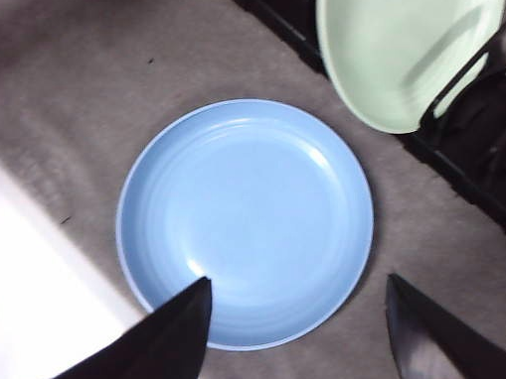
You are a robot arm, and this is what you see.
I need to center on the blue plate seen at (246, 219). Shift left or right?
left
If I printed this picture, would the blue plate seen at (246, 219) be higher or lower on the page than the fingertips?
higher
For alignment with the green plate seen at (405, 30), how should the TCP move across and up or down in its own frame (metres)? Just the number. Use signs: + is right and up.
0.089, 0.056
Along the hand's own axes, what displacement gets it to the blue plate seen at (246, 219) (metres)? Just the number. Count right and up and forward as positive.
-0.044, -0.091, 0.233
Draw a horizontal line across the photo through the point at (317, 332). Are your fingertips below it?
no
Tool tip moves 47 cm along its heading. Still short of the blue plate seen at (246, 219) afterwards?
no
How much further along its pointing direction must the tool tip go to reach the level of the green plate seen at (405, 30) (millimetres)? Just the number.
292
